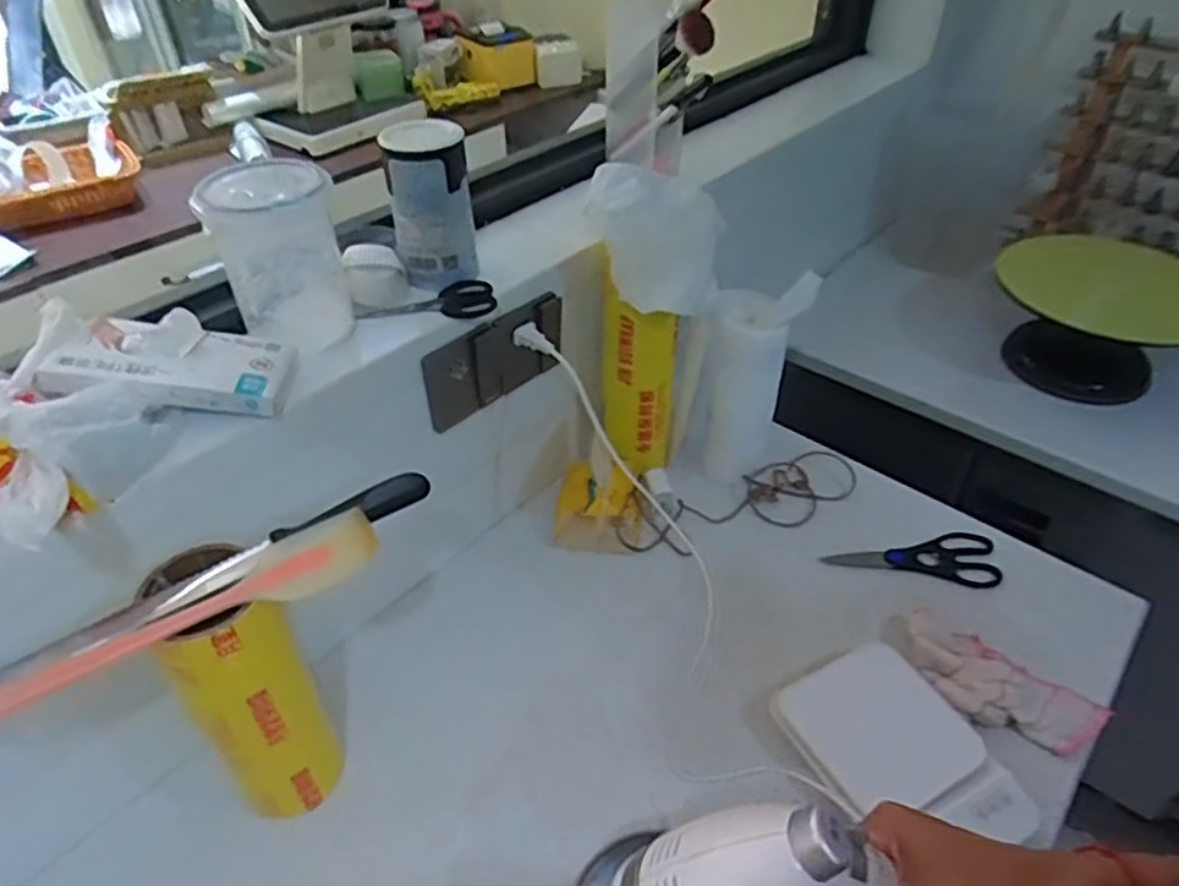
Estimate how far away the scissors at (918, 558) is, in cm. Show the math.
Opposite edges: (823, 557), (999, 585)
Real size across the line of sight ≈ 20.5 cm
Size in pixels = sqrt((999 - 823)^2 + (585 - 557)^2) = 178 px
Focal length ≈ 760 px
Depth = focal length * real size / size in pixels = 760 * 20.5 / 178 = 87.5 cm
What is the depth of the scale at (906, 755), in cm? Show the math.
Opposite edges: (829, 661), (1016, 843)
Real size across the line of sight ≈ 23.5 cm
Size in pixels = sqrt((1016 - 829)^2 + (843 - 661)^2) = 261 px
Depth = focal length * real size / size in pixels = 760 * 23.5 / 261 = 68.4 cm
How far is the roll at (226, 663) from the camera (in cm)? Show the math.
Opposite edges: (176, 554), (317, 806)
Real size across the line of sight ≈ 23.1 cm
Size in pixels = sqrt((317 - 176)^2 + (806 - 554)^2) = 289 px
Depth = focal length * real size / size in pixels = 760 * 23.1 / 289 = 60.7 cm
